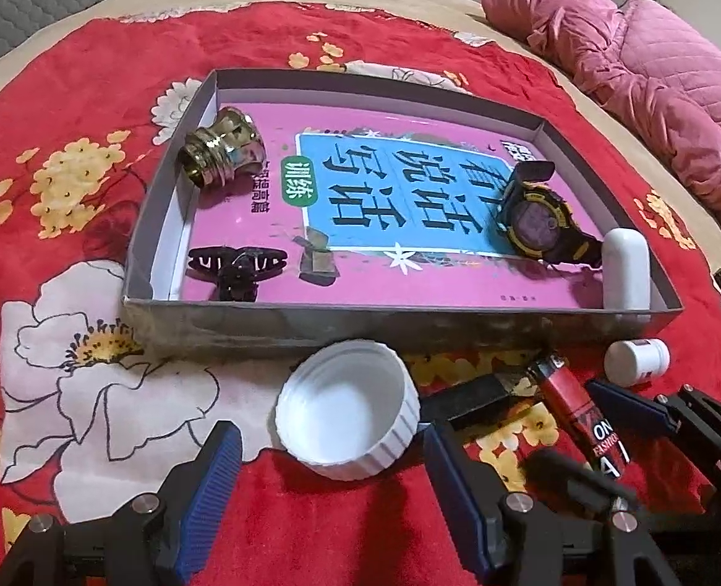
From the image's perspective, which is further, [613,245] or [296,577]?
[613,245]

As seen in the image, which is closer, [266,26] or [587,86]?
[266,26]

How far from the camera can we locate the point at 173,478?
0.077m

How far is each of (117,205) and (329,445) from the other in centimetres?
16.9

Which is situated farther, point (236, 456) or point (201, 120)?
point (201, 120)

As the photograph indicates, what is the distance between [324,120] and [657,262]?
10.22 inches

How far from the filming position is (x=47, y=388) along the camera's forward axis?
0.098 metres

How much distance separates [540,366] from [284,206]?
6.07 inches

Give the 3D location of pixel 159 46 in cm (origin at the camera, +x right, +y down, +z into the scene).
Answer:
(-22.4, -29.5, 32.8)

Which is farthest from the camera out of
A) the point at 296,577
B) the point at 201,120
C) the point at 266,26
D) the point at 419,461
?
the point at 266,26

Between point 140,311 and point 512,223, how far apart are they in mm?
192

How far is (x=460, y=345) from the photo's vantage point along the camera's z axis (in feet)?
0.530

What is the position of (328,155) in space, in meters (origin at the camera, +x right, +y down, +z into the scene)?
(-0.020, -0.089, 0.233)

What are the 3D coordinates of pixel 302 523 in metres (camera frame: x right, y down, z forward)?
(-0.019, 0.077, 0.110)

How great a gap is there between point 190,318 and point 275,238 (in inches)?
2.77

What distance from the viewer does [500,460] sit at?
0.471ft

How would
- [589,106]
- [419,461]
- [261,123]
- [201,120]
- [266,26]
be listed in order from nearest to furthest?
1. [419,461]
2. [201,120]
3. [261,123]
4. [266,26]
5. [589,106]

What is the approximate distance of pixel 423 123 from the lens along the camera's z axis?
292 mm

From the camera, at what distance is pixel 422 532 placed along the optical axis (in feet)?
0.378

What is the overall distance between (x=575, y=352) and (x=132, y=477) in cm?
21.6

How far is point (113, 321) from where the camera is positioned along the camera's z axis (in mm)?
132

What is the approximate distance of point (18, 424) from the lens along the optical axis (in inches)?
3.50

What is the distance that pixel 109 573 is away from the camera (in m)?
0.043
